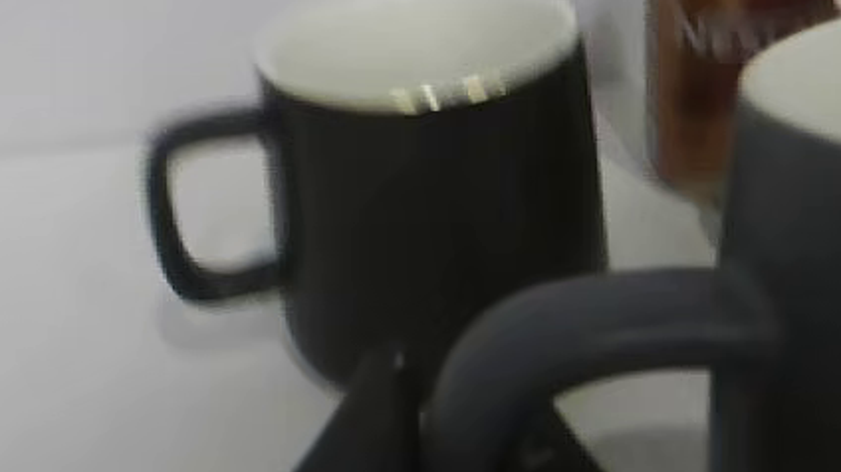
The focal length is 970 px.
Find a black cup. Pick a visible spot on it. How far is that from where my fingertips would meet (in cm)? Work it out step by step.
Where the fingertips would meet: pixel (439, 414), depth ~ 12.0 cm
Black cup: pixel (423, 121), depth ~ 20.8 cm
Ahead = object depth - fingertip depth = 20.8 - 12.0 = 8.8 cm
Right of the fingertips ~ -0.2 cm
Down from the fingertips ~ -3.9 cm
Total distance = sqrt(ahead**2 + right**2 + down**2) = sqrt(8.8**2 + (-0.2)**2 + (-3.9)**2) = 9.6 cm
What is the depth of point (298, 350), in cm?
26.2
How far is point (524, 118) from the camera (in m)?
0.215
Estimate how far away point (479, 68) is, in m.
0.268
